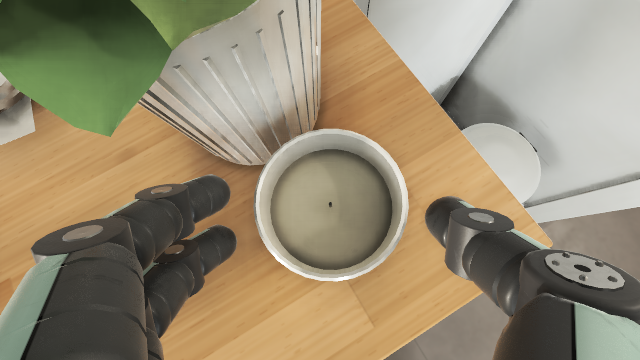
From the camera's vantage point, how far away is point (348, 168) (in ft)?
0.552

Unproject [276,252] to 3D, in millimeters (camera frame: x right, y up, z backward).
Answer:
(-22, -36, -137)

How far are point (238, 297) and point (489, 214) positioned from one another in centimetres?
16.9

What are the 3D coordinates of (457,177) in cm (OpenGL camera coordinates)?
(10.6, 0.2, -21.3)

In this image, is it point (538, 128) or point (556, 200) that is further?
point (556, 200)

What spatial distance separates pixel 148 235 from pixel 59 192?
0.666 feet

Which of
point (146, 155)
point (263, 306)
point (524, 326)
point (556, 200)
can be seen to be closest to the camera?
point (524, 326)

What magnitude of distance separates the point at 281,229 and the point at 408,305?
10.6 cm

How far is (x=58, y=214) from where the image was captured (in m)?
0.223

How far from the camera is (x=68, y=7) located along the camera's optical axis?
0.165ft

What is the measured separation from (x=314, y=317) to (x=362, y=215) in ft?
0.284

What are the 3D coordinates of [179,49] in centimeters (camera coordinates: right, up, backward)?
(-4.6, 4.3, -9.1)

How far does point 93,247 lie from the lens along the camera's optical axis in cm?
7.6

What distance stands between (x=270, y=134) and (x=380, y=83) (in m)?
0.118

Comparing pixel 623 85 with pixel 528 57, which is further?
pixel 528 57

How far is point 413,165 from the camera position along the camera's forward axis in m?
0.217

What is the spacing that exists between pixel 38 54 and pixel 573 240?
1.428m

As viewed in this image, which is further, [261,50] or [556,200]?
[556,200]

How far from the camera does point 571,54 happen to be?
0.626 meters

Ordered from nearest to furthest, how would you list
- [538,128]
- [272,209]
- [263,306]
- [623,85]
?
[272,209] < [263,306] < [623,85] < [538,128]

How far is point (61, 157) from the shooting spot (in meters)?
0.236

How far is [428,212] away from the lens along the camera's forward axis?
14.4 cm

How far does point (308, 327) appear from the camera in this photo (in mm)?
191
